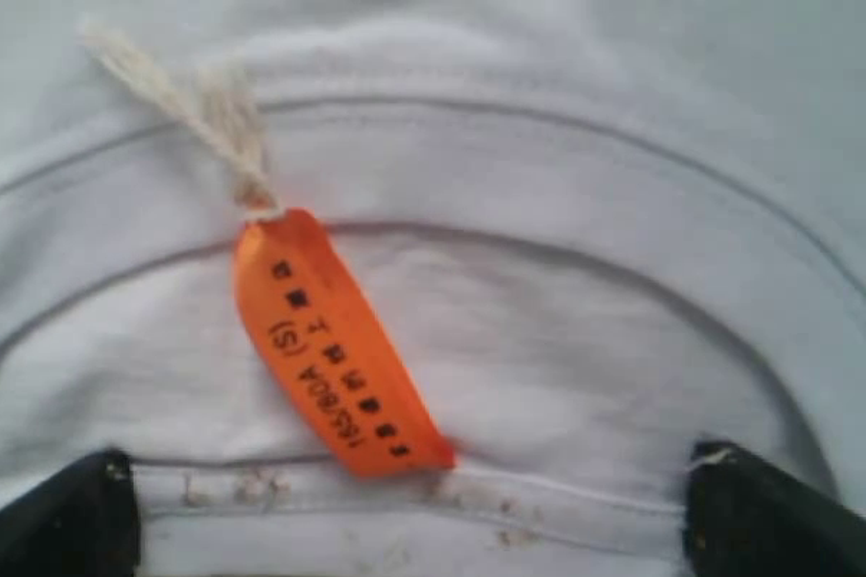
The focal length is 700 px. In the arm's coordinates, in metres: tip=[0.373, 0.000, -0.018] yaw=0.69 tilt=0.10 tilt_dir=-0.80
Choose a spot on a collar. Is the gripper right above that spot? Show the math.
Collar: at (522, 540)
Where the gripper would land: (413, 496)
Gap right in the picture ≈ 0.019 m
Gap up in the picture ≈ -0.008 m
Picture right, in the arm's axes = (cos(yaw), sin(yaw)) = (cos(0.69), sin(0.69)) = (0.771, 0.637)
Picture up, in the arm's axes = (-sin(yaw), cos(yaw)) = (-0.637, 0.771)
Move = gap right * picture right + gap up * picture up = 0.019 * (0.771, 0.637) + (-0.008) * (-0.637, 0.771) = (0.020, 0.006) m
New position = tip + move = (0.373, 0.000) + (0.020, 0.006) = (0.393, 0.006) m
Length of the move = sqrt(0.020^2 + 0.006^2) = 0.021 m
Lined up (within 0.02 m)? 0.021 >= 0.02, so no
